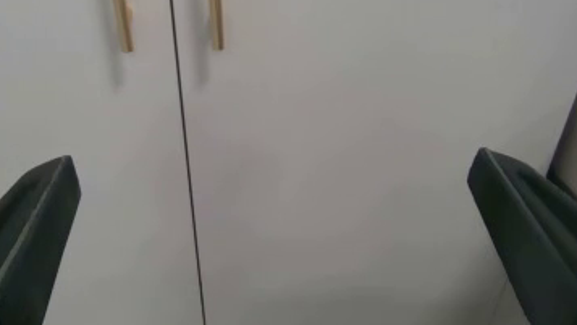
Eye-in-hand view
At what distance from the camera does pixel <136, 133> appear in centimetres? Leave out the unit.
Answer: 53.2
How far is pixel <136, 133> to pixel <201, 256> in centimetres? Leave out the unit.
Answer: 19.1
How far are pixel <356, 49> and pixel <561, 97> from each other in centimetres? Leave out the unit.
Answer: 23.0
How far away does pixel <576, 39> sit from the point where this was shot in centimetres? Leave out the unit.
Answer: 53.8
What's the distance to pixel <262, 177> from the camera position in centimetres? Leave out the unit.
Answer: 58.5
